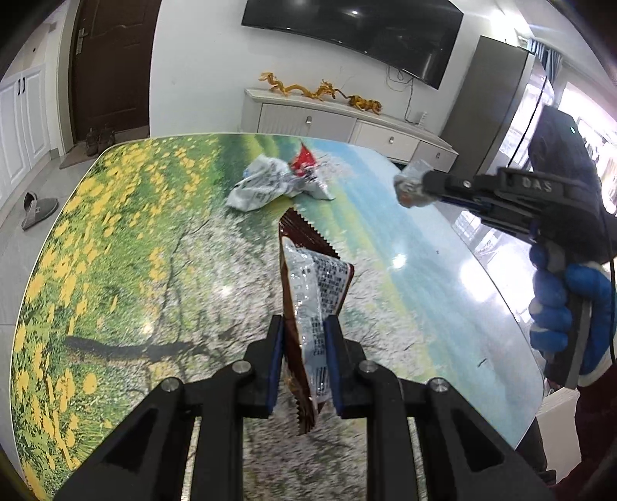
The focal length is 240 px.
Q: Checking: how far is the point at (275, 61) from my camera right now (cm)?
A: 102.6 centimeters.
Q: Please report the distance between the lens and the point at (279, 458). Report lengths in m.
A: 0.104 meters.
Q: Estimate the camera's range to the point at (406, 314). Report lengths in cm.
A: 20.0 centimeters.
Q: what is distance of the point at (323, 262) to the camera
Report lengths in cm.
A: 12.2 centimeters.
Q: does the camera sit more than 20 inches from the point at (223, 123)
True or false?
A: True.
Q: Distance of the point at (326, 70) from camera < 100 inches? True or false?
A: True.
